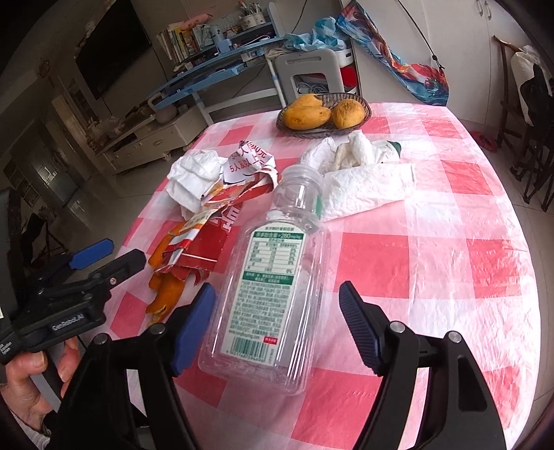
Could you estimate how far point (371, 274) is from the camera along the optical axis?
13.9 cm

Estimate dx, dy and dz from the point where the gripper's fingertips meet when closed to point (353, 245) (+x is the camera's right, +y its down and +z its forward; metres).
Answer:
(0.058, -0.026, 0.029)

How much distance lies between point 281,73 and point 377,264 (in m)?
1.135

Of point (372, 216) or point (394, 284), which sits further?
point (372, 216)

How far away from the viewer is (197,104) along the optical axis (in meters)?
1.181

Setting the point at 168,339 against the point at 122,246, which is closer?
the point at 168,339

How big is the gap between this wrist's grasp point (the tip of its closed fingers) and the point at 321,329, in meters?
0.039

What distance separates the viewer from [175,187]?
0.707 feet

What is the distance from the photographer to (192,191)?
0.207 meters

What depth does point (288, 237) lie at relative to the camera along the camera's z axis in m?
0.118

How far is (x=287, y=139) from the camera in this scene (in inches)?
11.11

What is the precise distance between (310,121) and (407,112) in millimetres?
165

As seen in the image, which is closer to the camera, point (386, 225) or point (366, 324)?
point (366, 324)

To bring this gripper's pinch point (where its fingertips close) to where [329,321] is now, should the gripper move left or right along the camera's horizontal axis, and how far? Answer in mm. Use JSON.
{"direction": "right", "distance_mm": 33}

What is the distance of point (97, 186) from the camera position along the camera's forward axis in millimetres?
2225

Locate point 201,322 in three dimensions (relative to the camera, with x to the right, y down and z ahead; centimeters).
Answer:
(-3.5, 4.2, 9.0)

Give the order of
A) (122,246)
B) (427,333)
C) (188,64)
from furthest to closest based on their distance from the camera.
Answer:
1. (188,64)
2. (122,246)
3. (427,333)

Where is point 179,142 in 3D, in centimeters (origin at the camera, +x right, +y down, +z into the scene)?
(-68.5, -63.8, 129.6)

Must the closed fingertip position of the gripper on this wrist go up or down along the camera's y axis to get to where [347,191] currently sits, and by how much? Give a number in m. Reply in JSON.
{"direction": "up", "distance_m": 0.070}

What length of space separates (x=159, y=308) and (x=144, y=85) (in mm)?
2055

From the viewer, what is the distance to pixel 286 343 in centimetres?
9.0

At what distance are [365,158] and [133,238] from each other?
0.992 ft

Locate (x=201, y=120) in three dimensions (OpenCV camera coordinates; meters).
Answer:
(-0.553, -0.818, 1.335)

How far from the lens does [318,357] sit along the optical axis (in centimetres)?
11.6

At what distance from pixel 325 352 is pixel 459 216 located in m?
0.159

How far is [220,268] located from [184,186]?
9.9 cm

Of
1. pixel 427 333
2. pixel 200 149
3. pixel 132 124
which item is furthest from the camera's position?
pixel 132 124
